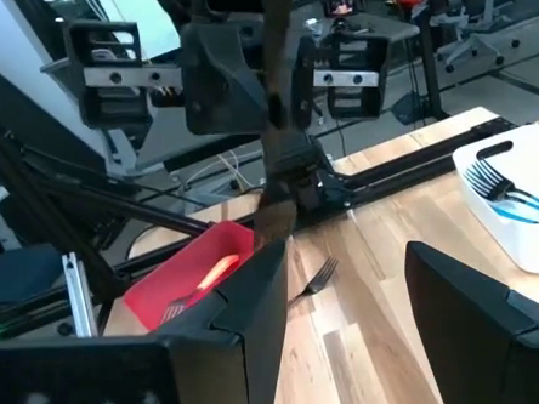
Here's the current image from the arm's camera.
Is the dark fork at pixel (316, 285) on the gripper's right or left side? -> left
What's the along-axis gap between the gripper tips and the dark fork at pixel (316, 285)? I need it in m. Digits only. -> 0.361
